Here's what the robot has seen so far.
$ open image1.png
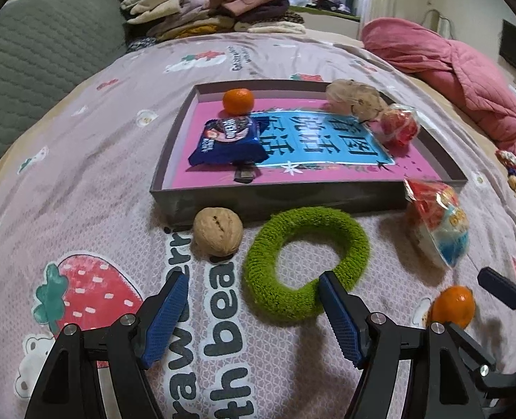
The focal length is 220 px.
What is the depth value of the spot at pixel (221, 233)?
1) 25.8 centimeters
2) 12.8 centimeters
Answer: 2)
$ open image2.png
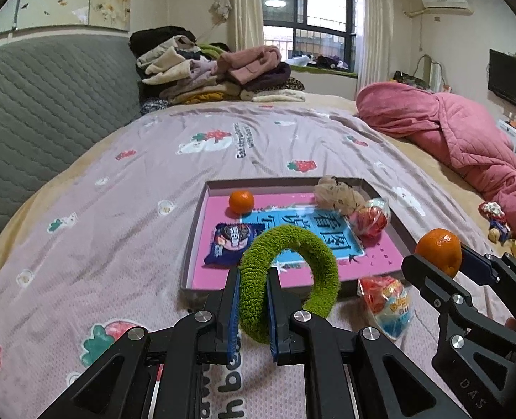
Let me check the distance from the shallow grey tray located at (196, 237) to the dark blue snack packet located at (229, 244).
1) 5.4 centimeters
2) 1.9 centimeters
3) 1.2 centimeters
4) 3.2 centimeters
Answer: 1)
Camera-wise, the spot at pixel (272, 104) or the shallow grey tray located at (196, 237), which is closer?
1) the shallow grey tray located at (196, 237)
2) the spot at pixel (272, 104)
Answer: 1)
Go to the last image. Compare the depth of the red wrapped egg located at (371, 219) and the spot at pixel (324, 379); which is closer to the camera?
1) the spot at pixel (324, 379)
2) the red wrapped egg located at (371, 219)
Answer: 1)
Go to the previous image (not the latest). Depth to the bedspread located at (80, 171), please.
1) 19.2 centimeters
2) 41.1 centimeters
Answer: 1)
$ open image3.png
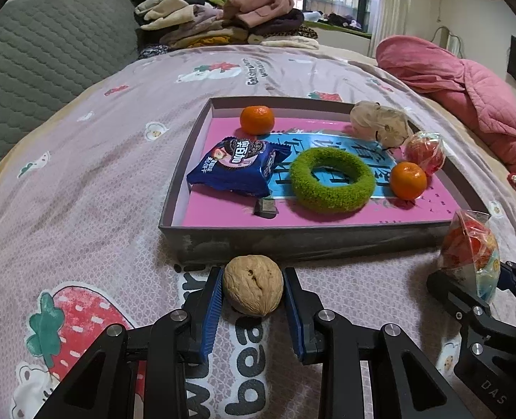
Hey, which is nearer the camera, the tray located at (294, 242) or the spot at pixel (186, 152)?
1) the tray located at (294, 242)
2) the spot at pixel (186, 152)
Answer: 1)
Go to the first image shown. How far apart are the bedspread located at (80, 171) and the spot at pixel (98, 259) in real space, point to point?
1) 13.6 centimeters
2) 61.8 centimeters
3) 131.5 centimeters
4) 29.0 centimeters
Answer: 1)
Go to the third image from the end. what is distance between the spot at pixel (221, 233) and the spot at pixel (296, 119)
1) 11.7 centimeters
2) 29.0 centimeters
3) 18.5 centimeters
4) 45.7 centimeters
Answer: 3)
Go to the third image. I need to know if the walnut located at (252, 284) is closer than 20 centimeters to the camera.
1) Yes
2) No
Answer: 1)
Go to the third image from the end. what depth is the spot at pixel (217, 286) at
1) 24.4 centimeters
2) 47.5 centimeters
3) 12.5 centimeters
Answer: 3)
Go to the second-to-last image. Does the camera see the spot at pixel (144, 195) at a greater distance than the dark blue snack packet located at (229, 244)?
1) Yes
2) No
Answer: 1)
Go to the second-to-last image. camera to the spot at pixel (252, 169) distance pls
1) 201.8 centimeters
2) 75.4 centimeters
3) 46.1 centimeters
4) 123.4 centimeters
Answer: 3)
